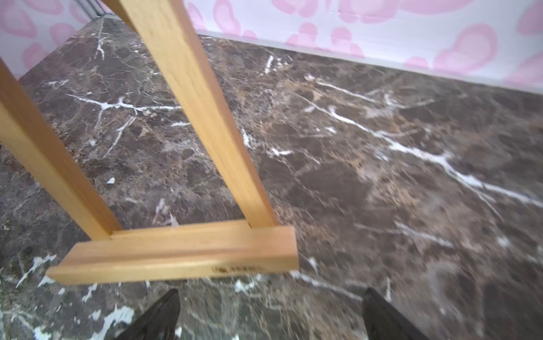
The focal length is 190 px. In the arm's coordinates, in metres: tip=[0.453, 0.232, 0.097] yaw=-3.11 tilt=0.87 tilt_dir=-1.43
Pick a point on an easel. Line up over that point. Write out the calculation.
Easel: pixel (191, 118)
Where the gripper would land: (278, 273)
Gap right in the image ≈ -0.036 m
Gap up in the image ≈ 0.069 m
Image right, in the arm's axes = (cos(yaw), sin(yaw)) = (cos(-3.11), sin(-3.11)) = (-1.000, -0.032)
Image up, in the arm's axes = (-sin(yaw), cos(yaw)) = (0.032, -1.000)
Move = gap right * image right + gap up * image up = -0.036 * (-1.000, -0.032) + 0.069 * (0.032, -1.000) = (0.038, -0.068) m
Target = tip + move = (0.453, 0.232) + (0.038, -0.068) = (0.491, 0.164) m
Distance to move = sqrt(0.038^2 + (-0.068)^2) = 0.078 m
Lined up before moving (within 0.02 m)? 0.078 >= 0.02, so no
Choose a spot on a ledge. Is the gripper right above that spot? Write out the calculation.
Ledge: pixel (181, 252)
Where the gripper would land: (278, 273)
Gap right in the image ≈ -0.072 m
Gap up in the image ≈ 0.012 m
Image right, in the arm's axes = (cos(yaw), sin(yaw)) = (cos(-3.11), sin(-3.11)) = (-1.000, -0.032)
Image up, in the arm's axes = (-sin(yaw), cos(yaw)) = (0.032, -1.000)
Move = gap right * image right + gap up * image up = -0.072 * (-1.000, -0.032) + 0.012 * (0.032, -1.000) = (0.072, -0.010) m
Target = tip + move = (0.453, 0.232) + (0.072, -0.010) = (0.525, 0.222) m
Distance to move = sqrt(0.072^2 + (-0.010)^2) = 0.073 m
Lined up (within 0.02 m)? 0.073 >= 0.02, so no
